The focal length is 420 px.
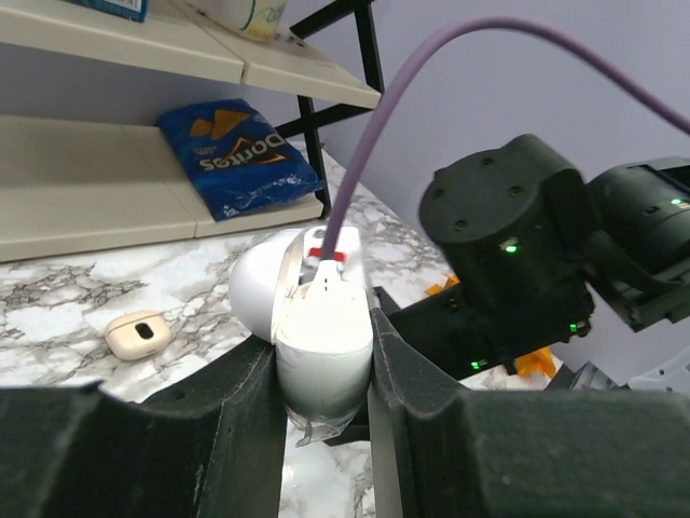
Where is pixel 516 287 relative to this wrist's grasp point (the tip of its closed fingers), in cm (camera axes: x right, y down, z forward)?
(8.9, -0.7, 5.7)

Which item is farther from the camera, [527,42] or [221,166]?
[527,42]

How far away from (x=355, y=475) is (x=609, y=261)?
0.30m

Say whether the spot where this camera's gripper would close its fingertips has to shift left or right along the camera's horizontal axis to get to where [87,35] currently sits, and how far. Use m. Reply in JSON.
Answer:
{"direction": "left", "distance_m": 0.193}

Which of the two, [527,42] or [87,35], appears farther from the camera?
[527,42]

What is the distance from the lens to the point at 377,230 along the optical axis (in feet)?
2.63

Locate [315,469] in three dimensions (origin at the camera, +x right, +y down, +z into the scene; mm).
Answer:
(-30, 188, 384)

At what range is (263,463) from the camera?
91mm

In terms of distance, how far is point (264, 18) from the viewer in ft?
1.75

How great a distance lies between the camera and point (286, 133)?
0.74 m

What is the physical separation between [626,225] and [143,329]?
384mm

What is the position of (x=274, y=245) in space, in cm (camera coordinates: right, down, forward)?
(-1.8, -0.5, 10.6)

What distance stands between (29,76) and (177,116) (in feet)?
0.66

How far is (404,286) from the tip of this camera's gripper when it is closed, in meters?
0.56

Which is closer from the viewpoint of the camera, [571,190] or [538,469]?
[538,469]

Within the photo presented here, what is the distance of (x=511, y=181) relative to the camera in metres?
0.19

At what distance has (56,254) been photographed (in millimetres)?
429

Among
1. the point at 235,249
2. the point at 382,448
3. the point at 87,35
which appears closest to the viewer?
the point at 382,448

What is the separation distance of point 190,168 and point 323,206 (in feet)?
0.71

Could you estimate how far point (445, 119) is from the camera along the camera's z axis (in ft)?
2.74

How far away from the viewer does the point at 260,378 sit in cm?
8.8

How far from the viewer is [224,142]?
656 millimetres

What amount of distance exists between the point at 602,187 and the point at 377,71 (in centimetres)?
46.1

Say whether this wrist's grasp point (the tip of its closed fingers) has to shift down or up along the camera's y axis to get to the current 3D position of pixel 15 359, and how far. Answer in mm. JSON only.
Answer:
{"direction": "down", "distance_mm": 59}

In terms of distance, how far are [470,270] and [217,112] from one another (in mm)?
633

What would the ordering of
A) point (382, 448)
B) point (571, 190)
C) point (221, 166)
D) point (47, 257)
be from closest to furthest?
point (382, 448), point (571, 190), point (47, 257), point (221, 166)

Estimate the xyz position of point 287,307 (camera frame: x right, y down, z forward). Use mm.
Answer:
(-15, 11, 106)
